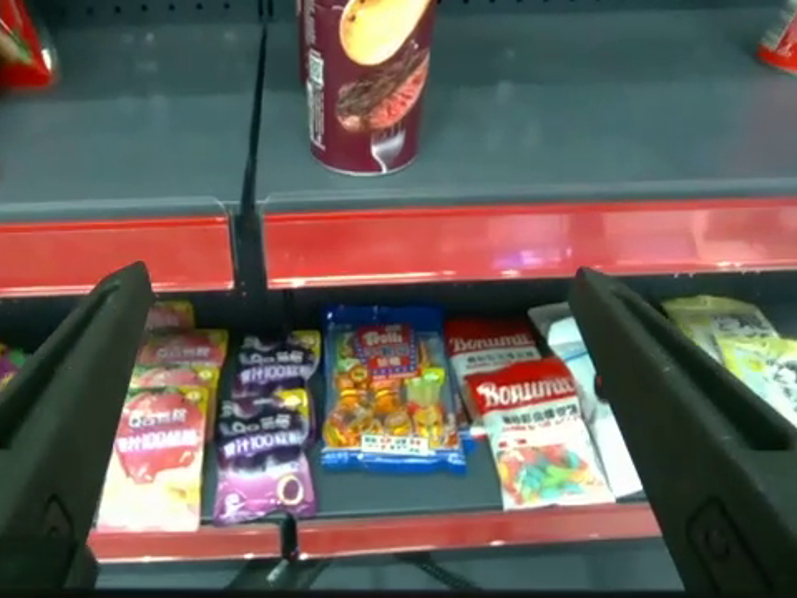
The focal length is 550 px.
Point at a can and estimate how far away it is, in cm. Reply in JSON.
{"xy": [366, 39], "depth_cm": 25.4}
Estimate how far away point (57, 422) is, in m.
0.082
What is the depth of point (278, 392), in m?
0.656
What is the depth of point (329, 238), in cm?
28.4
